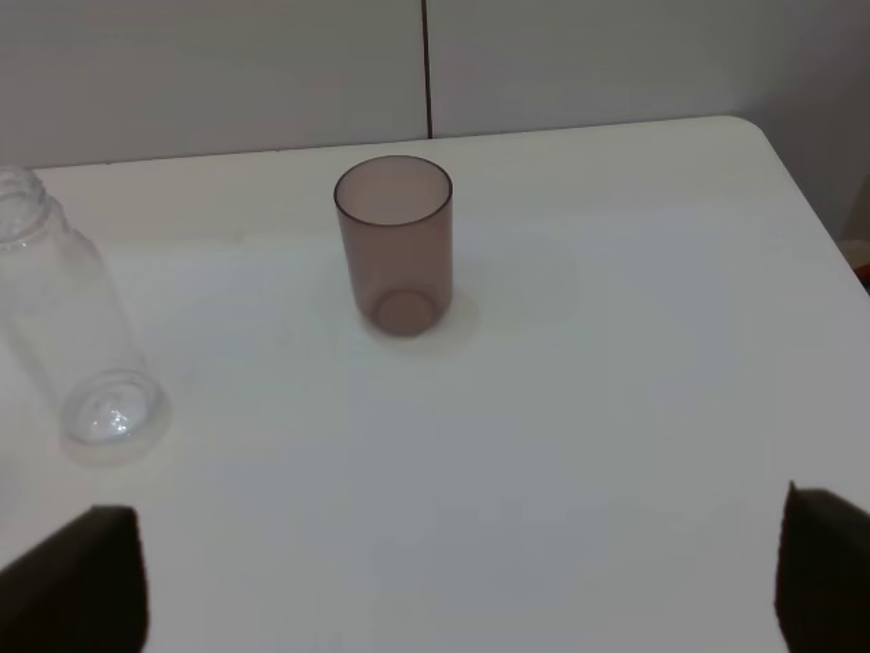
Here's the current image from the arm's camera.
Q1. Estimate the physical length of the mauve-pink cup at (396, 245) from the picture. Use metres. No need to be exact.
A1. 0.11m.

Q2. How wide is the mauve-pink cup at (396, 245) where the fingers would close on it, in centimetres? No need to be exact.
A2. 6cm.

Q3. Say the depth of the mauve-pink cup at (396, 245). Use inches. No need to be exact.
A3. 18in.

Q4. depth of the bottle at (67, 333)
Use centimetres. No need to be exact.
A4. 41cm.

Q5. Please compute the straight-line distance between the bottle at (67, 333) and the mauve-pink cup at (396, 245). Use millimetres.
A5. 175mm.

